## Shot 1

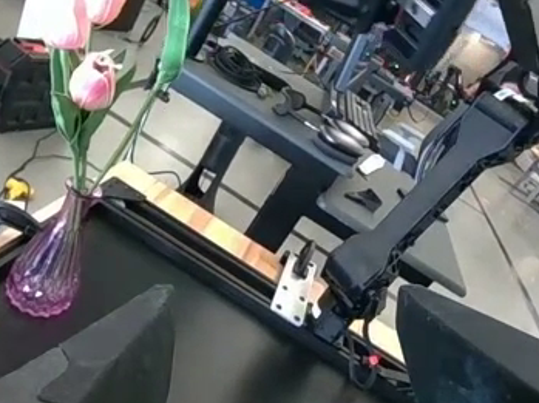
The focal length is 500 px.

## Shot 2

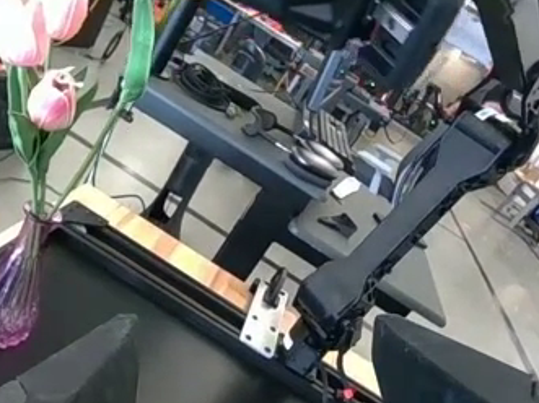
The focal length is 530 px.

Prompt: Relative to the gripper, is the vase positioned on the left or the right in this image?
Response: left

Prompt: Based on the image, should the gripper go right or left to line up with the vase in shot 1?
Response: left

